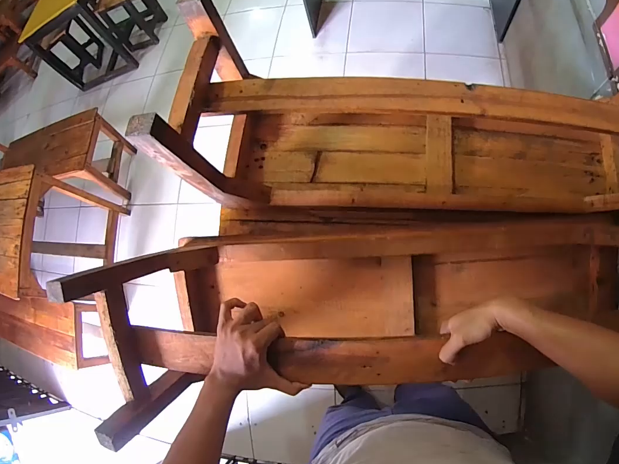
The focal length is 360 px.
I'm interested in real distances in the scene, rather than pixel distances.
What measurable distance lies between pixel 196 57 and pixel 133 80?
6.281 feet

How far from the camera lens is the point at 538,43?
44.53 inches

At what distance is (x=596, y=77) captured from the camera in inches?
28.47

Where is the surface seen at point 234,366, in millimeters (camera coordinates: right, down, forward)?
(-113, 184, 474)

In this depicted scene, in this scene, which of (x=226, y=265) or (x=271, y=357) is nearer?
(x=271, y=357)

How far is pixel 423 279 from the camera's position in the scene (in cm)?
68.8

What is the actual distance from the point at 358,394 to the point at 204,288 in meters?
0.871

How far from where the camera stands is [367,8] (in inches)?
68.59

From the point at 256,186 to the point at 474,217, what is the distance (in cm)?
48.0

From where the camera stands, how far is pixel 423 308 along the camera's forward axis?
703 millimetres

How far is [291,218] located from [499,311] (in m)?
0.543

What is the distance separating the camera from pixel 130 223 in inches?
74.67

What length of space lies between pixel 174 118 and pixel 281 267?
359 millimetres

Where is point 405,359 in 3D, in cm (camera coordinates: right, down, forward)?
(12.3, 17.3, 45.3)

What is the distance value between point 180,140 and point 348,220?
1.360 ft

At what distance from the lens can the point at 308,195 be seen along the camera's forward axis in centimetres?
76.7

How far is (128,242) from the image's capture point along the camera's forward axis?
6.362 feet

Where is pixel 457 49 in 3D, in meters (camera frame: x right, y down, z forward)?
(0.734, -0.984, 1.621)

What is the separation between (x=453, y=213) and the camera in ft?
2.445

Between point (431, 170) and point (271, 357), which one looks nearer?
point (271, 357)
